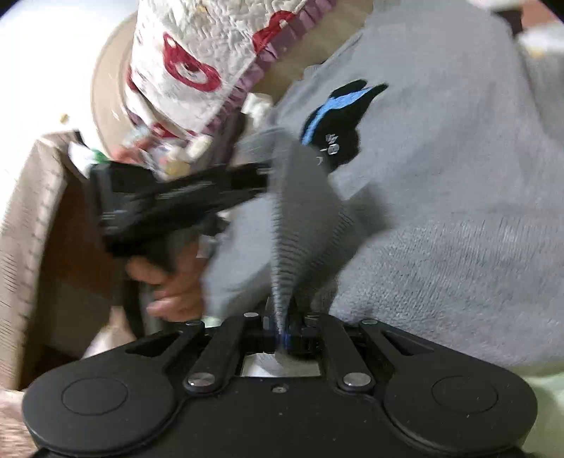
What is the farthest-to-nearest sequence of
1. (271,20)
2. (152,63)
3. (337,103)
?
1. (152,63)
2. (271,20)
3. (337,103)

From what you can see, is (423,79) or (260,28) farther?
(260,28)

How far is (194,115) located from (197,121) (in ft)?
0.091

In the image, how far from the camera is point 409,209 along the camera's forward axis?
18.8 cm

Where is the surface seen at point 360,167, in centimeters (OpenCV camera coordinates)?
(8.9, -8.3, 26.5)

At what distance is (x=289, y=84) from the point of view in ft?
2.092

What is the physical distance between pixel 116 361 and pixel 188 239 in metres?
0.155

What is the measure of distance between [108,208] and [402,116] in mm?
288

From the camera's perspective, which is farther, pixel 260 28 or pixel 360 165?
pixel 260 28

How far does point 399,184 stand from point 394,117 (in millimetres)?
89

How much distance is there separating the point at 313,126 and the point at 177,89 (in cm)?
69.1

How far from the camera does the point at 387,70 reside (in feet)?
0.876

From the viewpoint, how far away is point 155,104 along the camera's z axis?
2.801 ft

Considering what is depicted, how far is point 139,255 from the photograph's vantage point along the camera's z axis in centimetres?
18.8

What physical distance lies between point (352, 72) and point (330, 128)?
0.462 ft

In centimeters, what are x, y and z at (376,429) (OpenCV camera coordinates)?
(1.9, 3.6, 3.8)

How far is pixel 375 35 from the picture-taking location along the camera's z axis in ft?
1.000

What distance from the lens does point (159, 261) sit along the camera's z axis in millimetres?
194

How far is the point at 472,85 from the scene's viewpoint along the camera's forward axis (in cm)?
14.8

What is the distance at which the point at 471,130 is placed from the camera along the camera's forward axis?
5.75 inches

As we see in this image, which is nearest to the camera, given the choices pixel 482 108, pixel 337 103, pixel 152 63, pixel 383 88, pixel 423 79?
pixel 482 108

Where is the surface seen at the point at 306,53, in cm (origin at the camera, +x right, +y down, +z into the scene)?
(6.9, -46.9, 51.6)

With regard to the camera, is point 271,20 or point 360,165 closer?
point 360,165
